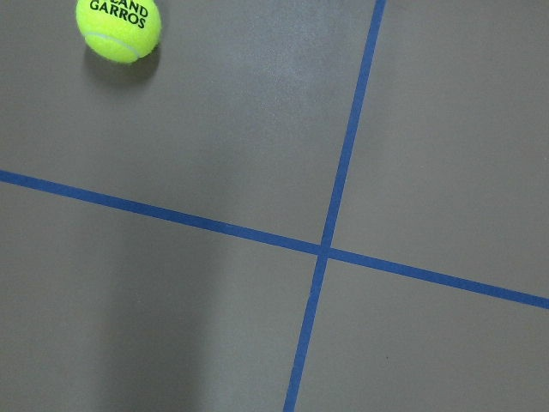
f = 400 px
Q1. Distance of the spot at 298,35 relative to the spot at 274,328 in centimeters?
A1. about 28.4 centimeters

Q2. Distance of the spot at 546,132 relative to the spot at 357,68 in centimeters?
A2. about 20.9 centimeters

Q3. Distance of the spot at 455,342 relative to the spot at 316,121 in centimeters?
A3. about 25.4 centimeters

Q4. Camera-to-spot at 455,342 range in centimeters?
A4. about 38.7 centimeters

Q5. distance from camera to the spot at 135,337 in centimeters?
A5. about 36.2 centimeters

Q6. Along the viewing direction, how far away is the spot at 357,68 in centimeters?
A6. about 39.5 centimeters

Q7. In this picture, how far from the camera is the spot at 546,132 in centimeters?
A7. about 40.9 centimeters

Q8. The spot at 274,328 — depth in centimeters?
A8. about 37.3 centimeters

